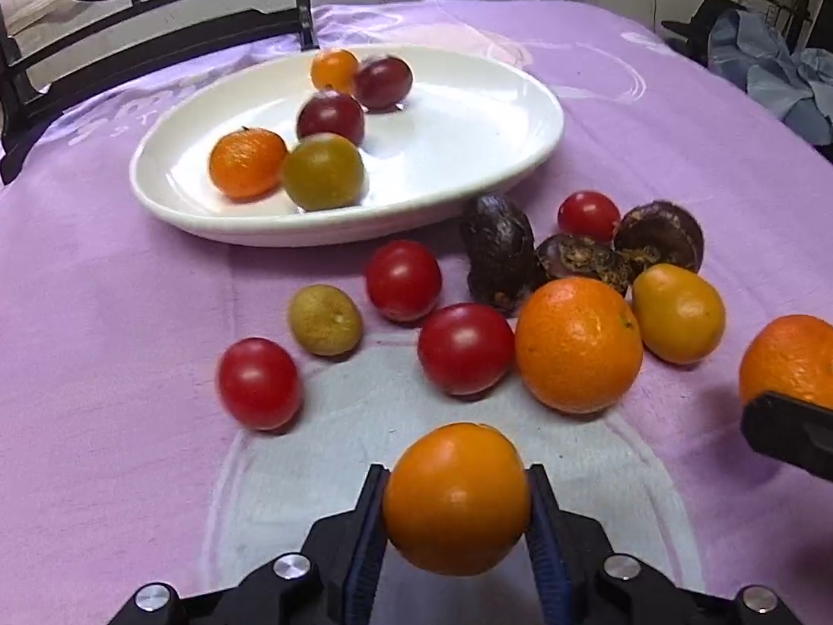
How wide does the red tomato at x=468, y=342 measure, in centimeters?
3.2
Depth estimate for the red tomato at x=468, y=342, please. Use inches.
5.9
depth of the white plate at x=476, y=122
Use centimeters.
27.7
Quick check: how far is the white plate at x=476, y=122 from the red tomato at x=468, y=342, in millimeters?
197
